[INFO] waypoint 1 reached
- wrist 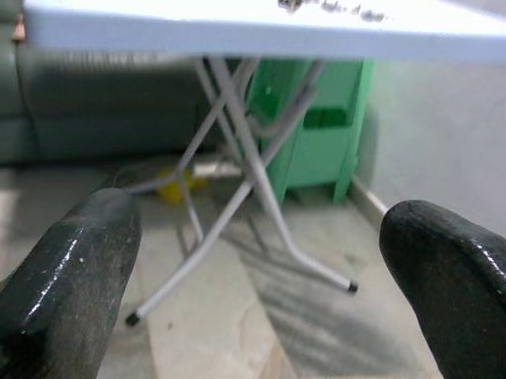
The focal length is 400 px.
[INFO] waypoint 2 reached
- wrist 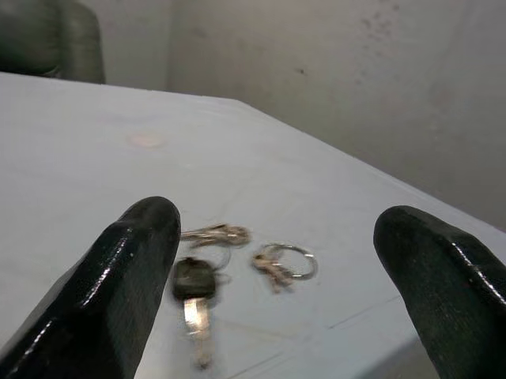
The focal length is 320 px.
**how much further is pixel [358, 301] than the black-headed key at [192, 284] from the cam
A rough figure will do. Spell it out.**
thirty-eight millimetres

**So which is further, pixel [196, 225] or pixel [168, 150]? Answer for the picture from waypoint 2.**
pixel [168, 150]

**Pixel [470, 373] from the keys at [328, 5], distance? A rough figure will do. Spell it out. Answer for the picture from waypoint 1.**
six hundred twenty-one millimetres

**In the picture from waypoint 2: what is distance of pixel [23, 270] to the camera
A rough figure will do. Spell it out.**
two hundred nineteen millimetres

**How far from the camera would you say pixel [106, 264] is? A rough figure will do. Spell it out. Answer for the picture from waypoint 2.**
sixty-four millimetres

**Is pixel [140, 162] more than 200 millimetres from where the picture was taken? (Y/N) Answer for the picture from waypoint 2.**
Y

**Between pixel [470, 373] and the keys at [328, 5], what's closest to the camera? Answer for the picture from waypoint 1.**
pixel [470, 373]

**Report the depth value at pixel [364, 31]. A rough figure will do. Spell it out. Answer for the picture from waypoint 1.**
five hundred twenty-four millimetres

